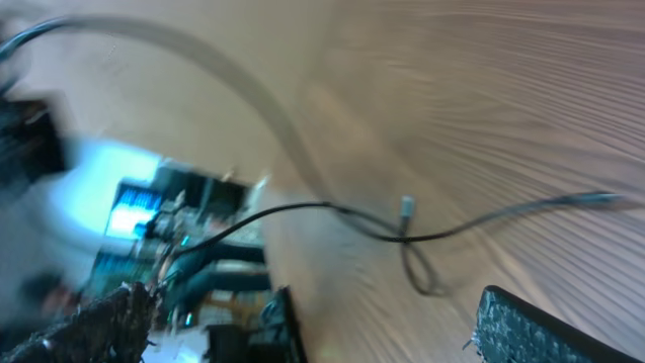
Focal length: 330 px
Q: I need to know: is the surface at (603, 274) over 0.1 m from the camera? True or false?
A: True.
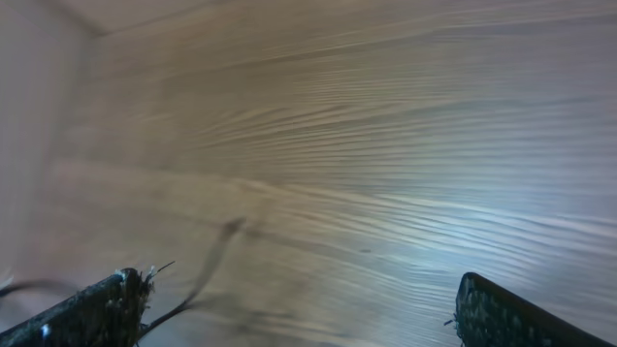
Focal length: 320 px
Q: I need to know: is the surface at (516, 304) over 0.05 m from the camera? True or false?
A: True.
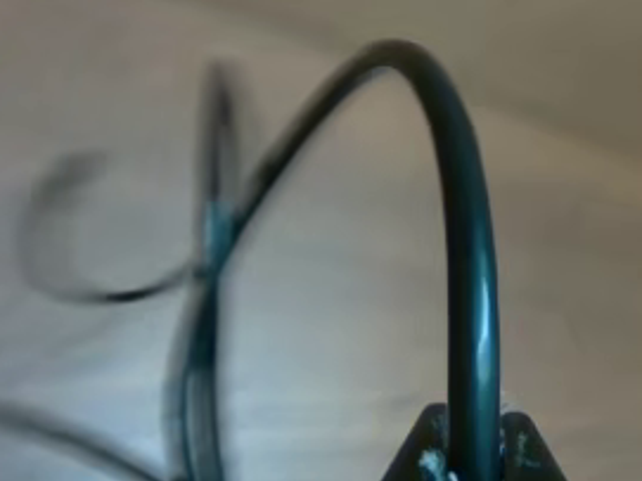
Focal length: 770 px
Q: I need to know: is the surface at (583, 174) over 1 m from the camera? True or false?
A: False.
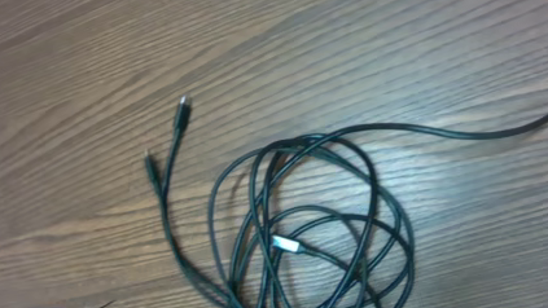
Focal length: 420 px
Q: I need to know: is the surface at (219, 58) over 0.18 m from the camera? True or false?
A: True.
